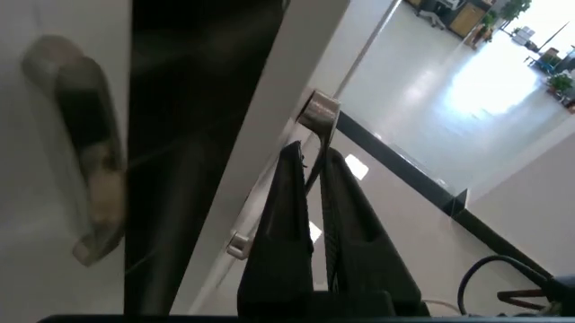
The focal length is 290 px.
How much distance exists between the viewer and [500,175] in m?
1.38

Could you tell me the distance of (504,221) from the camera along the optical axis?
135.6 centimetres

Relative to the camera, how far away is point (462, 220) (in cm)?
145.5

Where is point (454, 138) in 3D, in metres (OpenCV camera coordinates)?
(1.351, -0.229, 2.325)

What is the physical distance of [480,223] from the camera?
1.41 meters

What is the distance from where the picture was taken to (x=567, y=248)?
4.046 ft

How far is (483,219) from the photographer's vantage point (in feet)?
4.61

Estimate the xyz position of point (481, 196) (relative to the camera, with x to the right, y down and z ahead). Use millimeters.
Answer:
(950, 140, 1405)

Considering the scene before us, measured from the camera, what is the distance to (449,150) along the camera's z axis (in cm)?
222.5

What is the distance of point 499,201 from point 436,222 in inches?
11.63

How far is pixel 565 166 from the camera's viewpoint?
3.791 feet

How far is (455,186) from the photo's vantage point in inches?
70.59

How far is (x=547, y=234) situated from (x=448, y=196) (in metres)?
0.47

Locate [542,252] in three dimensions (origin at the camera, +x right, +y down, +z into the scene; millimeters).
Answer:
(1138, 378, 1275)
